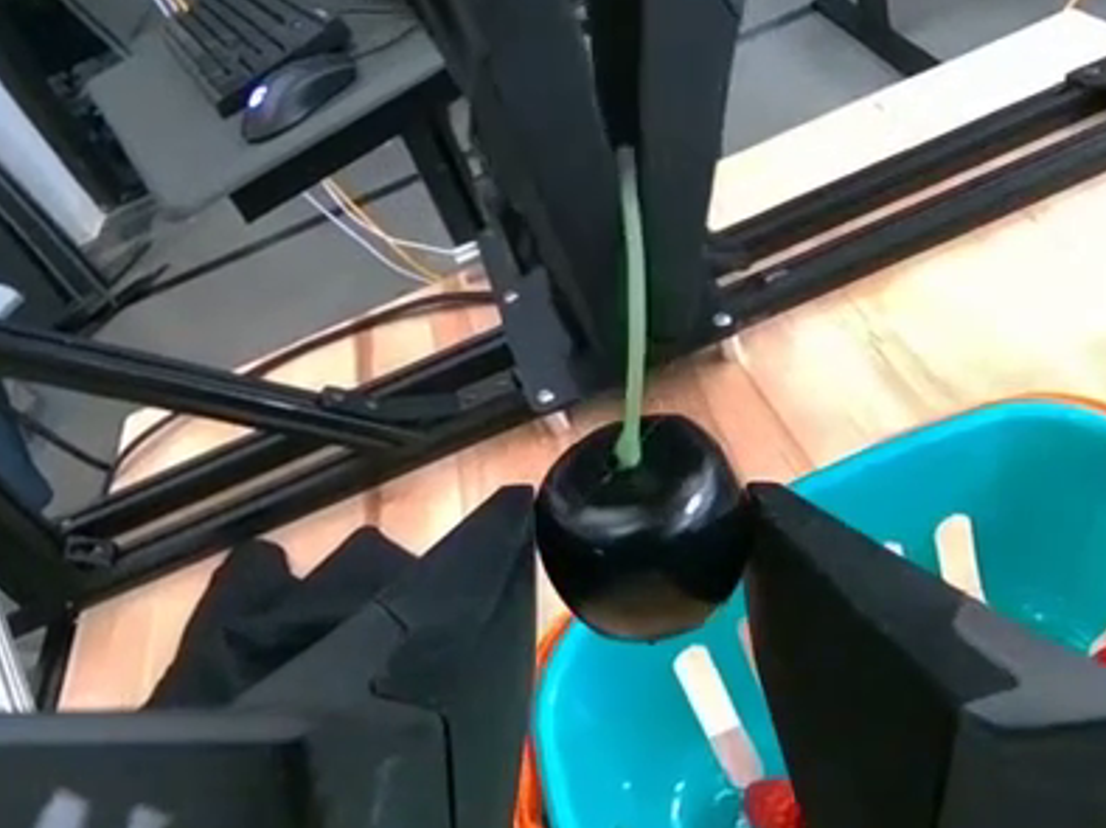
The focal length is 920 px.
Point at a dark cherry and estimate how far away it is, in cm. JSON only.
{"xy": [644, 531], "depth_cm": 9.6}
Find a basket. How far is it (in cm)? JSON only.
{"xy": [1042, 478], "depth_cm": 31.0}
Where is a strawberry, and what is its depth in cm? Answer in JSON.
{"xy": [767, 804], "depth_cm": 31.3}
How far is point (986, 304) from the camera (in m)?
0.48
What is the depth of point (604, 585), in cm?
9.8
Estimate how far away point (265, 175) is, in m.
0.85
